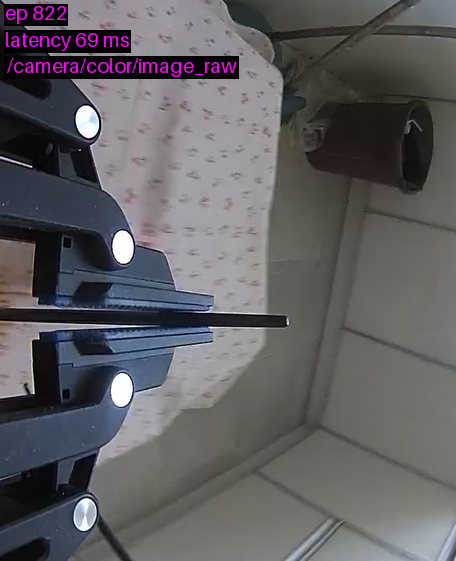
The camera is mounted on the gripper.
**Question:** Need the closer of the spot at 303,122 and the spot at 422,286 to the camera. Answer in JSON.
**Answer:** {"value": "spot at 303,122"}

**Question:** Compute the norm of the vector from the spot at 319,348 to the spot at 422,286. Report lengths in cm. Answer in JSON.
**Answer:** {"value_cm": 46.1}

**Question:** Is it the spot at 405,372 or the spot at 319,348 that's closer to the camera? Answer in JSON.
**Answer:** {"value": "spot at 405,372"}

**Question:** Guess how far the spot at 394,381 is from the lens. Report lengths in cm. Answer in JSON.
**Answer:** {"value_cm": 118.9}

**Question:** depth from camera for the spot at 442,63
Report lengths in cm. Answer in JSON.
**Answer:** {"value_cm": 75.0}

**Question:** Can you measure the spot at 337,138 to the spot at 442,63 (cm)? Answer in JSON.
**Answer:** {"value_cm": 34.2}

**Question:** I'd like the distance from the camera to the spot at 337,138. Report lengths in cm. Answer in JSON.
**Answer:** {"value_cm": 96.9}

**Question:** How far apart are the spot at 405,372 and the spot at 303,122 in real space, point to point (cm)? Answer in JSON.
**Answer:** {"value_cm": 82.1}

